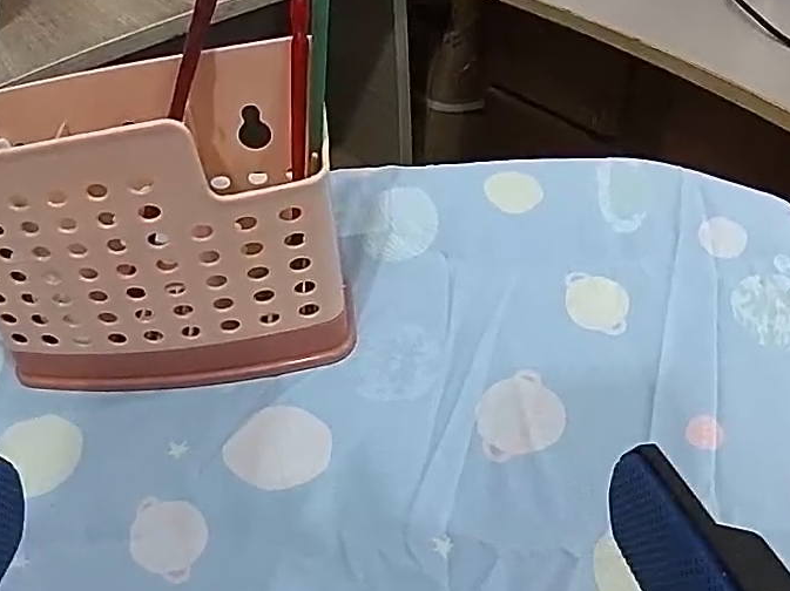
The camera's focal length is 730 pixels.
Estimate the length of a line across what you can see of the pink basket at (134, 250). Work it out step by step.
Actual span: about 15.9 cm
Edge pixels: (101, 69), (155, 386)
Apparent span = sqrt((155 - 101)^2 + (386 - 69)^2) = 322 px
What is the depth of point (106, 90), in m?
0.327
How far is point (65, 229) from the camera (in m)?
0.302
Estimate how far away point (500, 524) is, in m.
0.279
